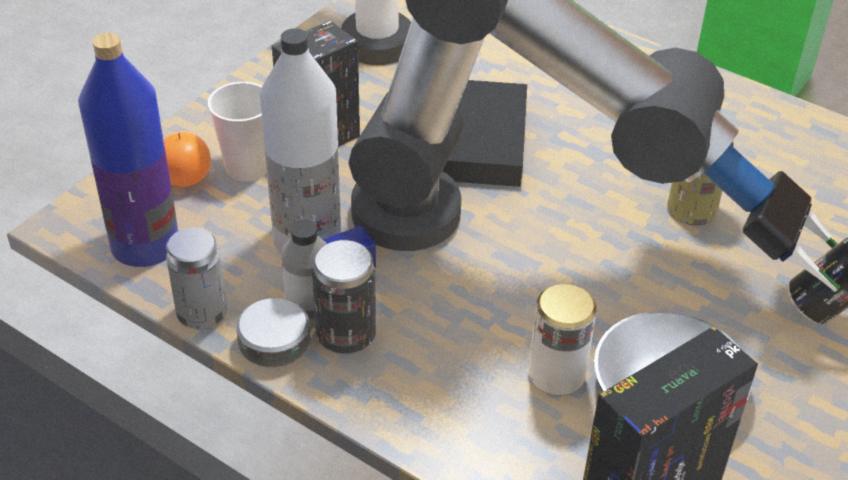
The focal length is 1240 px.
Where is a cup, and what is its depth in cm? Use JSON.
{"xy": [242, 133], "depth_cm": 160.5}
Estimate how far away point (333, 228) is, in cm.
155.4
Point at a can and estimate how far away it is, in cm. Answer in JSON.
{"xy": [561, 339], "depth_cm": 134.7}
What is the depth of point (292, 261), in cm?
143.8
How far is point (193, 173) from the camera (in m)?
1.630
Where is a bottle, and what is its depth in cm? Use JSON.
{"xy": [127, 156], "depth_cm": 143.2}
